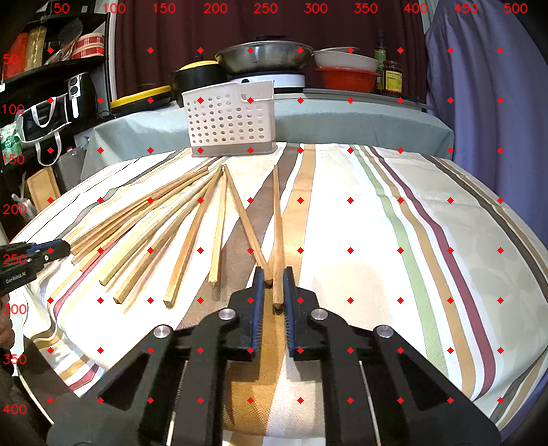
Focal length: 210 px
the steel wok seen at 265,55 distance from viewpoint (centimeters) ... 45.8
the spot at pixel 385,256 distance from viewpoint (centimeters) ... 14.3
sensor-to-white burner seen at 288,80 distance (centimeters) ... 52.4
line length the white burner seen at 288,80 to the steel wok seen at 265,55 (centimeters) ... 10.4
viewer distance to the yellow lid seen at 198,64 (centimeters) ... 57.1
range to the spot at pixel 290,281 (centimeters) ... 10.8
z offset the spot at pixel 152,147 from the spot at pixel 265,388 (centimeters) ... 52.2
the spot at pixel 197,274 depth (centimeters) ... 14.1
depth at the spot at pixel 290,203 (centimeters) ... 21.6
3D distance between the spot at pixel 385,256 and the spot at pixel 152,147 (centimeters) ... 72.4
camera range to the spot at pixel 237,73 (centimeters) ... 53.4
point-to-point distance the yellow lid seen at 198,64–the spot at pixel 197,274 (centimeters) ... 77.2
